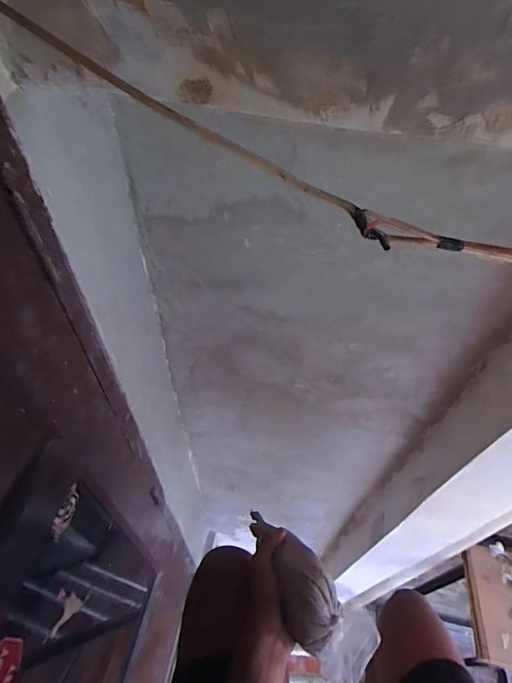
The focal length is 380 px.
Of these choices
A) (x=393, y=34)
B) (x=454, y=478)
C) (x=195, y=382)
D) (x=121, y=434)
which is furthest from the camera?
(x=195, y=382)

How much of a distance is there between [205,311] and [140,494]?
0.451 meters

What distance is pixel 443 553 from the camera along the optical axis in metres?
1.174

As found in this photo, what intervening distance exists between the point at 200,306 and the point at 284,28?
510mm

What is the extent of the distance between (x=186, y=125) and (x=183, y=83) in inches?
1.58

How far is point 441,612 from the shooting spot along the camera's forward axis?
1930 millimetres

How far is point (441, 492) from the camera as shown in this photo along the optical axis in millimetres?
842

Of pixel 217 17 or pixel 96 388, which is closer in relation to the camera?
pixel 217 17

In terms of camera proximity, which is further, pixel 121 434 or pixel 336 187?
pixel 121 434

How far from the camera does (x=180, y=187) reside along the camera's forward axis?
1.913ft

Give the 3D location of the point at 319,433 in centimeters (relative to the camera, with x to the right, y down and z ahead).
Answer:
(17.7, 25.6, 104.2)

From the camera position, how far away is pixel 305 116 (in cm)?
32.7

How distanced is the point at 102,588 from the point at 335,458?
129.9 cm

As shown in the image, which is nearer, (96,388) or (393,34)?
(393,34)

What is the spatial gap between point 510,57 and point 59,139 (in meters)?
0.450

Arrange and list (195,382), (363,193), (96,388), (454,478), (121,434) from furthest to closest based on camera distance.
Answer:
(195,382) → (454,478) → (121,434) → (96,388) → (363,193)

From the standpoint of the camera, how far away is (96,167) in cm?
52.3

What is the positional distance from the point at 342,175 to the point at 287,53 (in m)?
0.233

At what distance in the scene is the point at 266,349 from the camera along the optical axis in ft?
2.773

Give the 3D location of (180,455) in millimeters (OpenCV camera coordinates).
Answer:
(-228, 346, 1138)

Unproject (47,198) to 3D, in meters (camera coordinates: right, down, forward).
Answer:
(-0.236, -0.162, 0.426)

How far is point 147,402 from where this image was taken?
0.804m

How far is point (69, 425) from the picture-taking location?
534 millimetres
